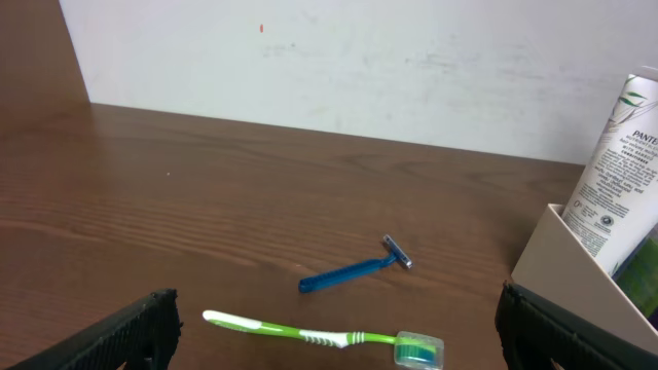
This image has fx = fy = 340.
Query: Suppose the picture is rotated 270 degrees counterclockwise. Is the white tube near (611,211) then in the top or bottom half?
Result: Bottom.
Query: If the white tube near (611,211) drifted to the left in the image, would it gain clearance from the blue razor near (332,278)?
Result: No.
